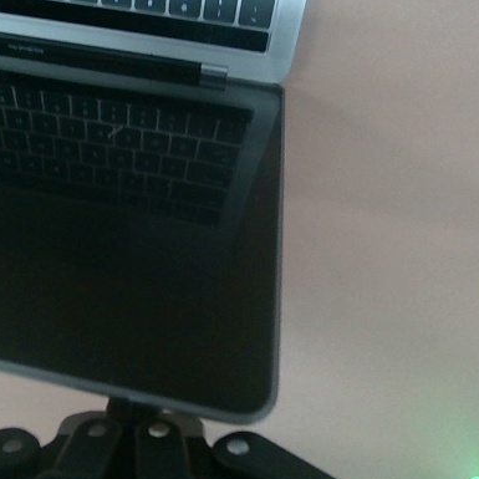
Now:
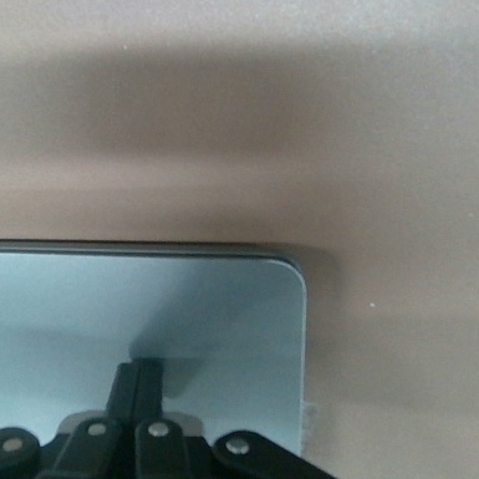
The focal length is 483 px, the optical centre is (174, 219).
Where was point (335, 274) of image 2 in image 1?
out of view
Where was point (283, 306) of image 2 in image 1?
out of view
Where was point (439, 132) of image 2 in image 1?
out of view
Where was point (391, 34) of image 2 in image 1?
out of view
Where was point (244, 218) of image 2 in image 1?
out of view
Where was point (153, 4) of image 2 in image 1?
out of view
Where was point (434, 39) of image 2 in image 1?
out of view
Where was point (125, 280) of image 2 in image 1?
out of view
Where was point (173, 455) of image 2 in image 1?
on the gripper
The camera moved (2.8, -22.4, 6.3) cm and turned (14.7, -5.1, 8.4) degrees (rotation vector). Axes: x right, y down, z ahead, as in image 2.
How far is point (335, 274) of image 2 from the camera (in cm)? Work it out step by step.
Match in image 1: out of view, so can't triangulate
Depth ≈ 15.0 cm
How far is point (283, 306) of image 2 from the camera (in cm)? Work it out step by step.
Match in image 1: out of view, so can't triangulate
Depth ≈ 14.7 cm
